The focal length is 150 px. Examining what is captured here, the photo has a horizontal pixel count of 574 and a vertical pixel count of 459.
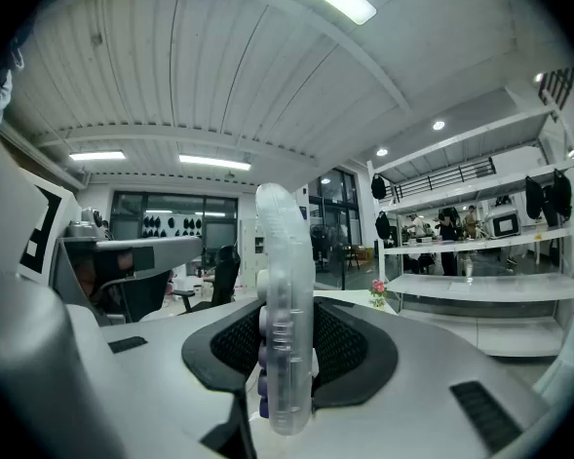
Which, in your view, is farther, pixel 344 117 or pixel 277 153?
pixel 277 153

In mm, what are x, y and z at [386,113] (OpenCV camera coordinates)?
(1399, -1640, 1489)

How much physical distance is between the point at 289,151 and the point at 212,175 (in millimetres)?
2064

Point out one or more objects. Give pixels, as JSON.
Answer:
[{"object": "calculator", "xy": [282, 267]}]

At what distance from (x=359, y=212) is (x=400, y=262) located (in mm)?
5603

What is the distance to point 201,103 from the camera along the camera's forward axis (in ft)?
4.37

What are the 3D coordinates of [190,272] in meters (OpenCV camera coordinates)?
(-2.459, 1.101, 3.313)

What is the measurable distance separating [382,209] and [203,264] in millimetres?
3993

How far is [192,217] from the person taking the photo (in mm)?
3517

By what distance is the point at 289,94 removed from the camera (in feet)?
4.45

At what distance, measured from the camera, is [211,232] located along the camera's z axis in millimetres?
3721

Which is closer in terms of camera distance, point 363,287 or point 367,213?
point 363,287

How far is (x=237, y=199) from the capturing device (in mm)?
4095

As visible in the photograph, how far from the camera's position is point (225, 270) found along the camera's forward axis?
4.115ft

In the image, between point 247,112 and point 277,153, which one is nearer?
point 247,112

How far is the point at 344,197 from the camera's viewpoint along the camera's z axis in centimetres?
653.0

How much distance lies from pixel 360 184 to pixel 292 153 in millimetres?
5554

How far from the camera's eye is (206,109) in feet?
4.72
